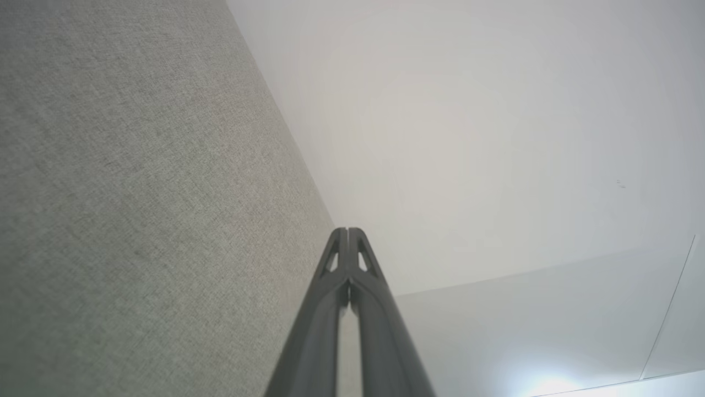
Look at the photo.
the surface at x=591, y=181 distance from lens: 56.9 centimeters.
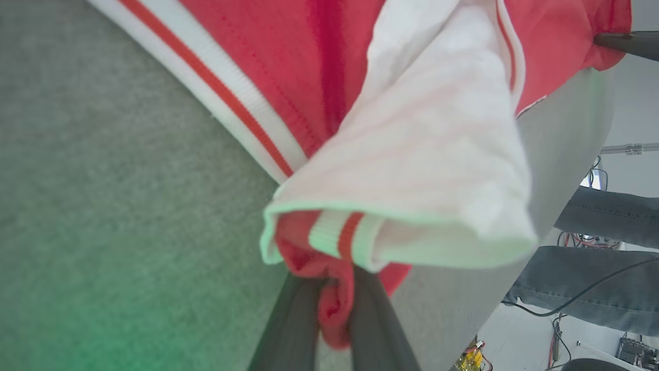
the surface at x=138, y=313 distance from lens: 8.1 centimeters.
